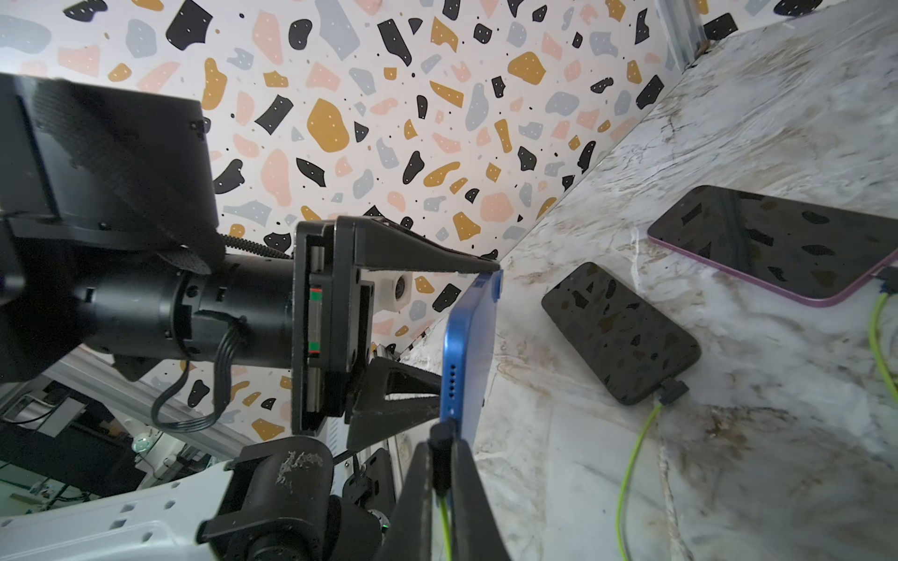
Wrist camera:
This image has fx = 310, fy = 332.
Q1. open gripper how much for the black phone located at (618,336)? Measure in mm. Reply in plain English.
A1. A gripper closing on the black phone located at (618,336) needs an opening of about 72 millimeters.

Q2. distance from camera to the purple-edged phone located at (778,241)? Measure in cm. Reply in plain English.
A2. Looking through the camera, the purple-edged phone located at (778,241) is about 23.5 centimeters away.

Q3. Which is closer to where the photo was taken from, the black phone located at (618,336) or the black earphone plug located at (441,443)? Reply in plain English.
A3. From the camera's viewpoint, the closer of the black phone located at (618,336) and the black earphone plug located at (441,443) is the black earphone plug.

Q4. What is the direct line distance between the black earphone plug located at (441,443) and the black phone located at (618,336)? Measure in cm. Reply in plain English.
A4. The vector from the black earphone plug located at (441,443) to the black phone located at (618,336) has a length of 24.0 centimeters.

